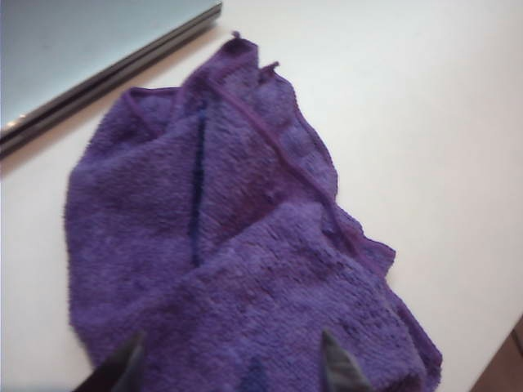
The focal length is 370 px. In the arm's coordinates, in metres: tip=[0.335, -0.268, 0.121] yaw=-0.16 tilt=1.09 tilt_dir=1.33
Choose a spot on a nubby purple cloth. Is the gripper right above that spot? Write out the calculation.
Nubby purple cloth: pixel (213, 244)
Where the gripper would land: (219, 376)
Offset right in the picture ≈ -0.008 m
Offset up in the picture ≈ 0.053 m
Picture right, in the arm's axes = (cos(yaw), sin(yaw)) = (cos(-0.16), sin(-0.16)) = (0.987, -0.159)
Picture up, in the arm's axes = (-sin(yaw), cos(yaw)) = (0.159, 0.987)
Move = offset right · picture right + offset up · picture up = -0.008 · (0.987, -0.159) + 0.053 · (0.159, 0.987) = (0.001, 0.054) m
New position = tip + move = (0.335, -0.268) + (0.001, 0.054) = (0.336, -0.214) m
Length of the move = √(0.001² + 0.054²) = 0.054 m
Lined up (within 0.02 m)? 0.054 ≥ 0.02, so no
